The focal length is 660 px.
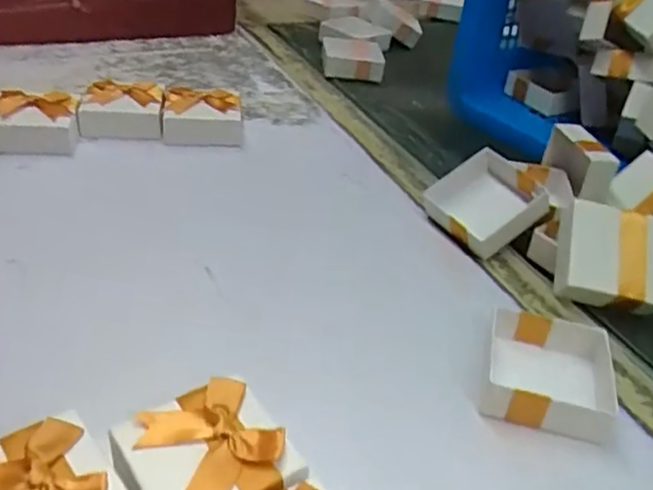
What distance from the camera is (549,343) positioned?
41.8 centimetres

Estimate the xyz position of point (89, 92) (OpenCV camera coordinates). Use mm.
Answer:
(-222, -143, 628)

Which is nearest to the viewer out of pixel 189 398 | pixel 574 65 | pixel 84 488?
pixel 84 488

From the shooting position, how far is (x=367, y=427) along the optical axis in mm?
661

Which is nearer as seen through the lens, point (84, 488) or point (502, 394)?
point (84, 488)

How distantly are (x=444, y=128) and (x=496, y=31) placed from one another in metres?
0.122

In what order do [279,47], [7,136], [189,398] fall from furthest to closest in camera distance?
[279,47] > [7,136] > [189,398]

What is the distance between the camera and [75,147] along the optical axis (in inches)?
23.97

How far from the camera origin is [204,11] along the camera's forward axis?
903mm

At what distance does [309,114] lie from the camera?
2.341 ft

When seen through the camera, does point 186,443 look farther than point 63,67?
No

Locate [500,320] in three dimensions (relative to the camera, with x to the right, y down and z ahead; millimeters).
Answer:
(112, 49, 417)

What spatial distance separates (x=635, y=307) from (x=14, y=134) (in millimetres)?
518

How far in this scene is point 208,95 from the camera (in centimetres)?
64.0

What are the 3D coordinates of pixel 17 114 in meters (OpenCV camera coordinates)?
(-0.266, -0.112, 0.581)

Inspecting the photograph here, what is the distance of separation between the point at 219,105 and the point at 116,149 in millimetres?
104

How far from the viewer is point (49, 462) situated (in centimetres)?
29.7

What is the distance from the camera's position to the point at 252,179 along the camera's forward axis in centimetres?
65.4

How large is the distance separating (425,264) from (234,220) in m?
0.212

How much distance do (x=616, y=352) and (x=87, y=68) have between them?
63.2 centimetres

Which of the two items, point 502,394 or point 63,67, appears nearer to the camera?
point 502,394

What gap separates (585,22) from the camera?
613mm

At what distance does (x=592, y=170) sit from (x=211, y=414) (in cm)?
36.3
